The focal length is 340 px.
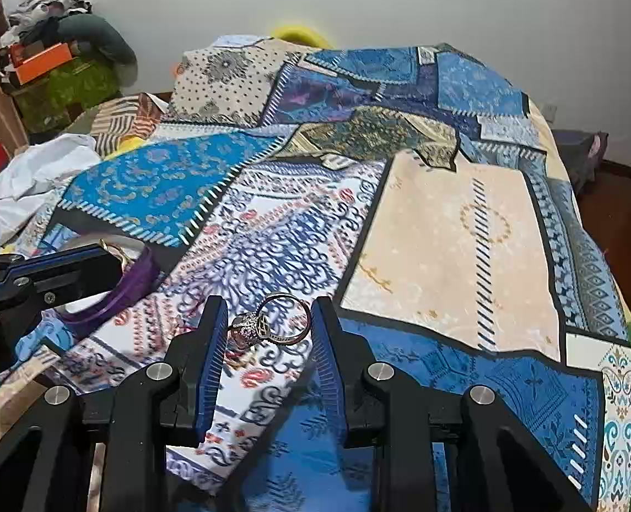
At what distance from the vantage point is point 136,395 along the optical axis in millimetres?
65

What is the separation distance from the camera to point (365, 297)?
0.215 metres

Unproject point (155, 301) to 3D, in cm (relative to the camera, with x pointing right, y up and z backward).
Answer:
(-10.9, -3.4, -21.5)

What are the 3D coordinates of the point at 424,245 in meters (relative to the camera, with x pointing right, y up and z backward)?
(0.085, 0.007, -0.258)

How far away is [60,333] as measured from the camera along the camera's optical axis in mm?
229

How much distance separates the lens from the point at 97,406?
6.3cm

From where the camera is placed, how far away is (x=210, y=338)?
0.301ft

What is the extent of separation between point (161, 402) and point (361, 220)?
0.721 feet

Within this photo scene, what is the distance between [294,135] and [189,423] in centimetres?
45.6

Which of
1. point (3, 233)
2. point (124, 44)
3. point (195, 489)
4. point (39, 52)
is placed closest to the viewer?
point (195, 489)

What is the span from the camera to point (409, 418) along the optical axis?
6.8cm

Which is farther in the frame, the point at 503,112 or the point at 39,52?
the point at 39,52

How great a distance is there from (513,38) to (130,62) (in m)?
1.890

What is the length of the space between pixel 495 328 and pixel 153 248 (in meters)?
0.302

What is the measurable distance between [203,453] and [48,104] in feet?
5.699

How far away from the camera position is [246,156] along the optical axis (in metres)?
0.420

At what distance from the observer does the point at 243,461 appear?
129mm

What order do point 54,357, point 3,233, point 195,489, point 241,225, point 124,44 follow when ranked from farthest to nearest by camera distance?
point 124,44 > point 3,233 > point 241,225 > point 54,357 > point 195,489

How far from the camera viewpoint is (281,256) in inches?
9.19

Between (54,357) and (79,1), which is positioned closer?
(54,357)

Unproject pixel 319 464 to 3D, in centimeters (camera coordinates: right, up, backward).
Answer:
(0.5, -9.1, -12.8)

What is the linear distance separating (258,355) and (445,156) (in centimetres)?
31.8
